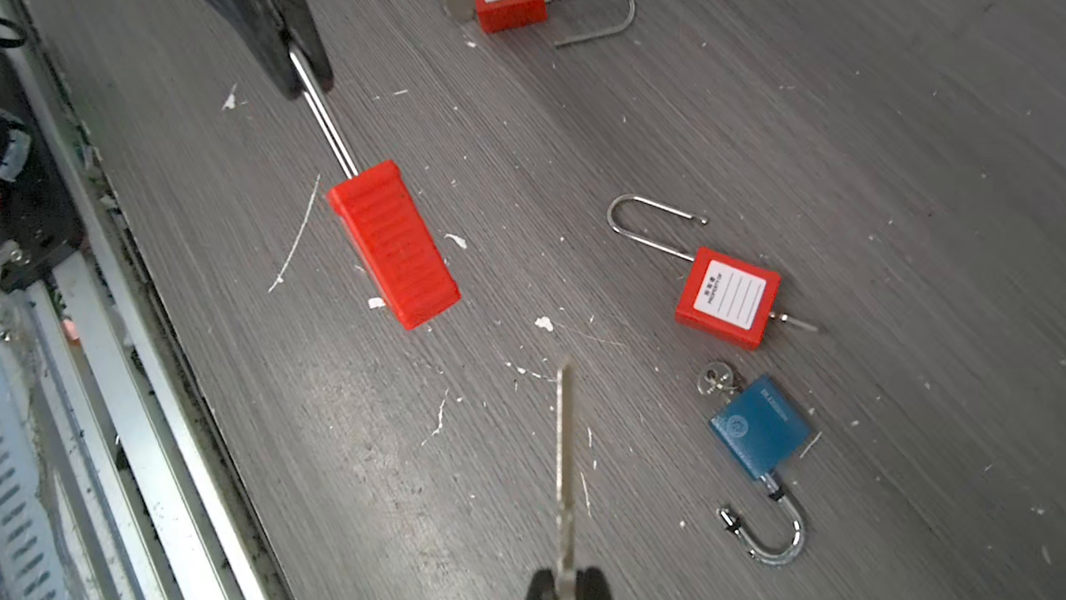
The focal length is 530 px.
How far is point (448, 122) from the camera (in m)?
0.354
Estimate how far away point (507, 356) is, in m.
0.307
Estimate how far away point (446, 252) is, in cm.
32.9
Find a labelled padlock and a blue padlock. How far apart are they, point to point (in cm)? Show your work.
Labelled padlock: pixel (729, 294), depth ≈ 27.9 cm
Blue padlock: pixel (761, 426), depth ≈ 26.7 cm
Gap across the image ≈ 6.3 cm
Depth gap = 27.9 - 26.7 = 1.2 cm
Total distance = sqrt(gap across the image^2 + depth gap^2) = sqrt(6.3^2 + 1.2^2) = 6.4 cm
